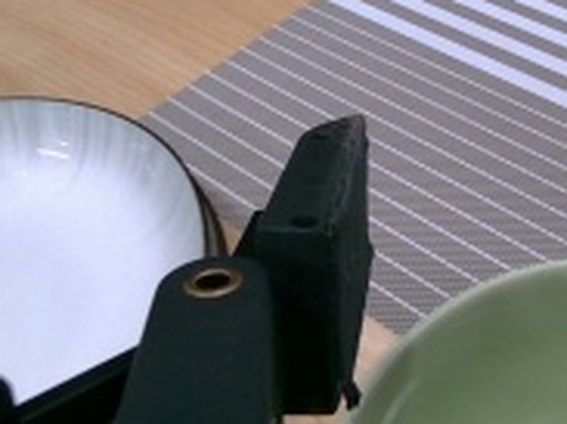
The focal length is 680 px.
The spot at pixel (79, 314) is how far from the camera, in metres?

about 0.271m

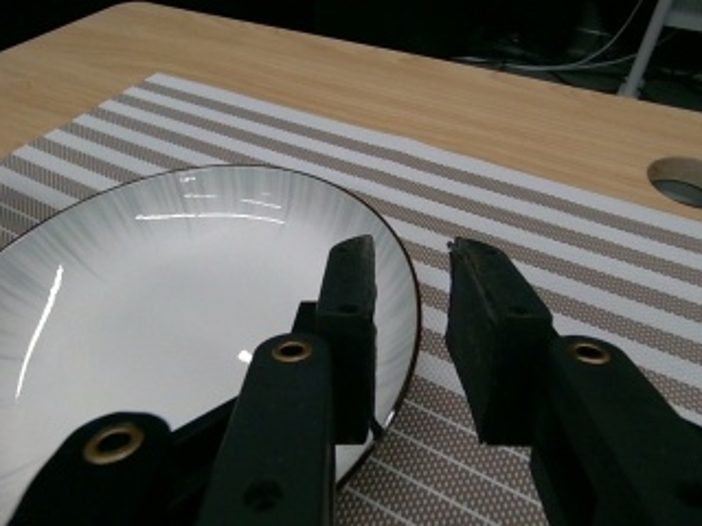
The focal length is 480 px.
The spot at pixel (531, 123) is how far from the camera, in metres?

about 0.309m

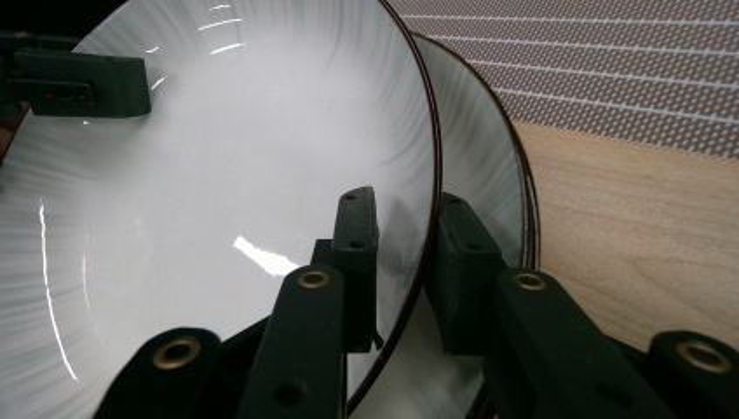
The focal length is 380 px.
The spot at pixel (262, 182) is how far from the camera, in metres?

about 0.152m

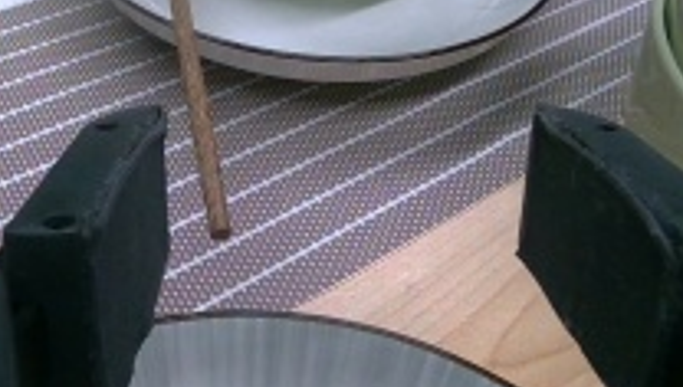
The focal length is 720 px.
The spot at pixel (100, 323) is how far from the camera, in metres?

about 0.071m

